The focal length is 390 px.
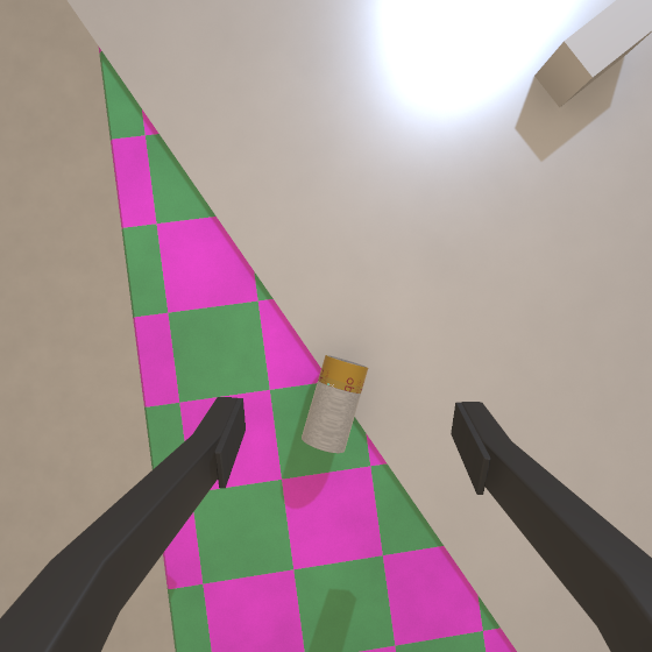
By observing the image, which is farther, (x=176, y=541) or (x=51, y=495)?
(x=51, y=495)

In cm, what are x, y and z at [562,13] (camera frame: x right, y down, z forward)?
(15.1, -20.0, 25.0)

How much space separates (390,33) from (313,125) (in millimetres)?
76

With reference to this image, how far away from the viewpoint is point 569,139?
0.813ft

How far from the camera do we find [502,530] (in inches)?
9.48

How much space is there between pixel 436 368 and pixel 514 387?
0.050 m

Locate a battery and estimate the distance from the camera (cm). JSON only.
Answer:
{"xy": [334, 404], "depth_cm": 21.3}

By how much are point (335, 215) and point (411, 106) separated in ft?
0.276

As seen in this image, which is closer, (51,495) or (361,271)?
(361,271)

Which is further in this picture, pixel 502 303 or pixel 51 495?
pixel 51 495

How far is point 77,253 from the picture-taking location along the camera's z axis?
87.5 centimetres

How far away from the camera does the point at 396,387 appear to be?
0.789 ft

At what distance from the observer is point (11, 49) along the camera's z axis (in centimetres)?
88.0

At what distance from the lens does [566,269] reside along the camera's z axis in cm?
24.6

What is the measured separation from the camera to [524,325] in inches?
9.61

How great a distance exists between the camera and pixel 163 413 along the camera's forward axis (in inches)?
9.35

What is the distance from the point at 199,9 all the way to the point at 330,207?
146 millimetres

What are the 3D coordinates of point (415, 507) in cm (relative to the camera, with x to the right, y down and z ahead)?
(5.5, 11.2, 24.2)

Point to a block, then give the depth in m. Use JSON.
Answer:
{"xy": [595, 48], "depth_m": 0.219}
